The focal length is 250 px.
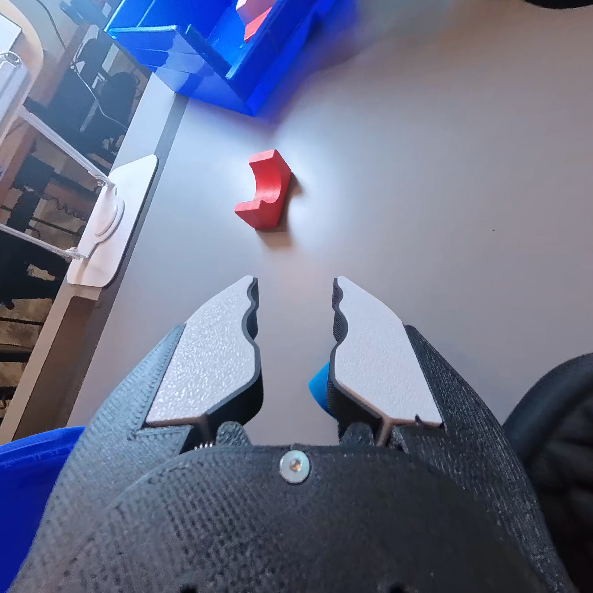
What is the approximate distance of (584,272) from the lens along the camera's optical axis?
0.125m

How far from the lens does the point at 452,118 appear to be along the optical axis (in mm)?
181

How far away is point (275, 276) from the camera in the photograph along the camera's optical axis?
8.64 inches

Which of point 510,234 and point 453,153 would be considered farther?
point 453,153

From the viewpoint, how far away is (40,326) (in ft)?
7.520

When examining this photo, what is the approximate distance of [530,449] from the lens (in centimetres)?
10.5

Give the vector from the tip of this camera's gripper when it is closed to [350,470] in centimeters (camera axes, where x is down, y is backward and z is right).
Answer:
(4.3, 9.5, 1.1)

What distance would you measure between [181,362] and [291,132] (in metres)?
0.270

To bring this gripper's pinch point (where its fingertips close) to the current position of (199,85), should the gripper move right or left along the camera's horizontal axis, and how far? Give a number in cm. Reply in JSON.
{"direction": "left", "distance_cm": 12.2}

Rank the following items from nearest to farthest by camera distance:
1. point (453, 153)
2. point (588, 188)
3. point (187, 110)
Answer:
point (588, 188) → point (453, 153) → point (187, 110)

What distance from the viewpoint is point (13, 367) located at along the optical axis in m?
2.356

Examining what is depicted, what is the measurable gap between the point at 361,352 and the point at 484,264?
0.117m

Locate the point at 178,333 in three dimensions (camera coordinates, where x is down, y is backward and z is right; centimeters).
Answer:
(1.3, -8.8, -4.2)

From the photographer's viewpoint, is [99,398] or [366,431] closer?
[366,431]

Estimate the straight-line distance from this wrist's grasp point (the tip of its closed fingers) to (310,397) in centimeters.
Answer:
8.6

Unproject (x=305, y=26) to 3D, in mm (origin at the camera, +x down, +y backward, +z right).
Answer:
(-301, -277, 10)

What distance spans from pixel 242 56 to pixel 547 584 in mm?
369

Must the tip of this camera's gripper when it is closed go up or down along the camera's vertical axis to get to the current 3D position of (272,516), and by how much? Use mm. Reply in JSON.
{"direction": "down", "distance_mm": 47}

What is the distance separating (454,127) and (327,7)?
0.249 metres

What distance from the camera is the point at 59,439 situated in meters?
0.130

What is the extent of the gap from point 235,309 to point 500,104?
22.1 centimetres

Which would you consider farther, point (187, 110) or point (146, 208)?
point (187, 110)

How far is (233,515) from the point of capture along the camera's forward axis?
0.043m

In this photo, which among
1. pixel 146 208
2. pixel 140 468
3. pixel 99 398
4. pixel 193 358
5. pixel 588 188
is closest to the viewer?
pixel 140 468

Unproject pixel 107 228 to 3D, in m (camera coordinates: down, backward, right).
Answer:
(-0.108, -0.391, -0.297)

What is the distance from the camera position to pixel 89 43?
4.696 ft

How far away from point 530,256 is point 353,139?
0.163m
